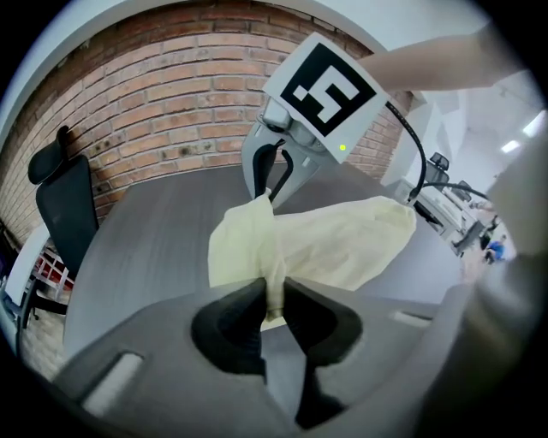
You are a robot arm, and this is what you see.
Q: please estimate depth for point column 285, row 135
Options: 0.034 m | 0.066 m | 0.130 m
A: 0.130 m
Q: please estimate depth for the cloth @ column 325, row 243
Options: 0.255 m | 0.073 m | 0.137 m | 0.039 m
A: 0.255 m
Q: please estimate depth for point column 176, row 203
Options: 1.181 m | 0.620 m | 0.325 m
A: 0.325 m
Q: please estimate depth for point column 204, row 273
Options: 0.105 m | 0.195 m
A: 0.195 m
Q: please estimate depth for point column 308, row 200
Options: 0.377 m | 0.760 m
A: 0.377 m
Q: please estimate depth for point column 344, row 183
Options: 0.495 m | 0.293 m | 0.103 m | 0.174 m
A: 0.495 m
